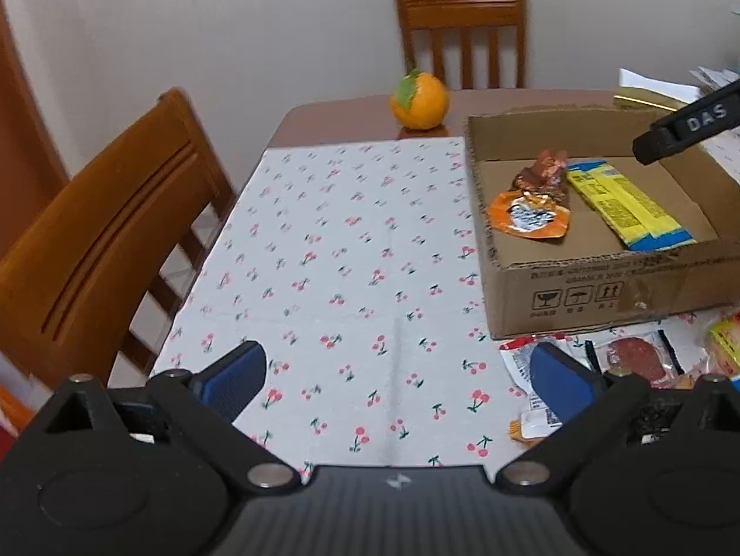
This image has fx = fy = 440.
[request] What does the orange fruit measure across? A rough figure will do.
[reply] 0.07 meters
[request] Say which is nearer to the lens: the orange fruit or the cardboard box.
[reply] The cardboard box
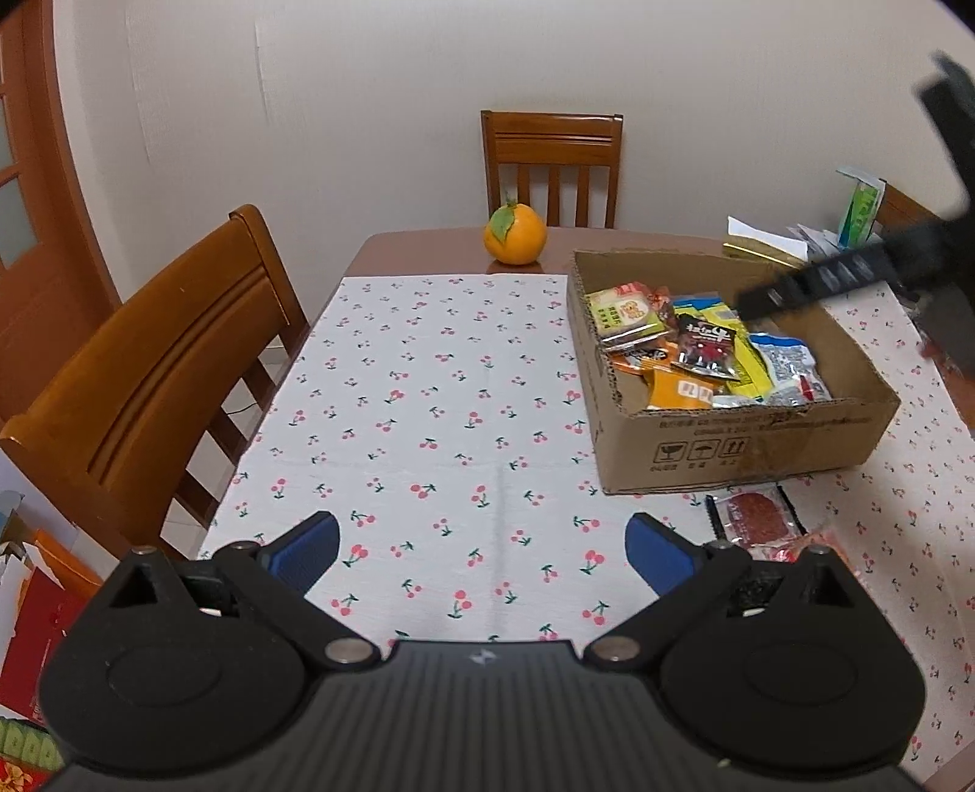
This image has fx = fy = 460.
[request] What does the orange measure across? A rough figure will do.
[reply] 0.07 meters
[request] Say which is nearer to the lens: the cardboard box seen at <662, 449> or the cherry-print cloth.
[reply] The cardboard box
